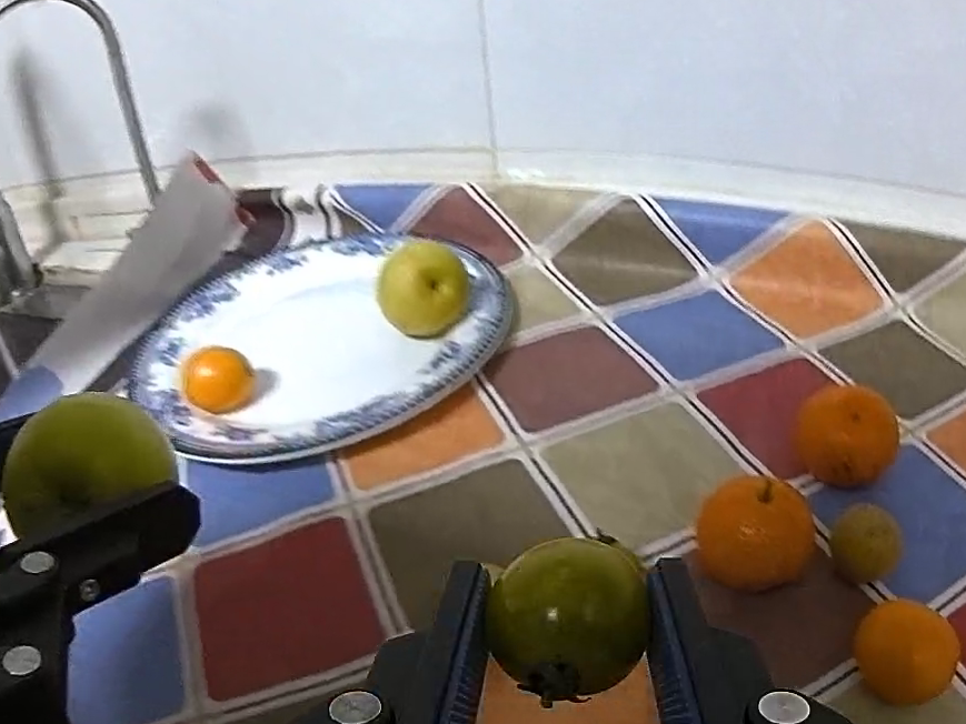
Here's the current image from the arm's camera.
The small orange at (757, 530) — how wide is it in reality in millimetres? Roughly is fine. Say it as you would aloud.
Forty millimetres.
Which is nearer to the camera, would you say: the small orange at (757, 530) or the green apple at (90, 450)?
The green apple.
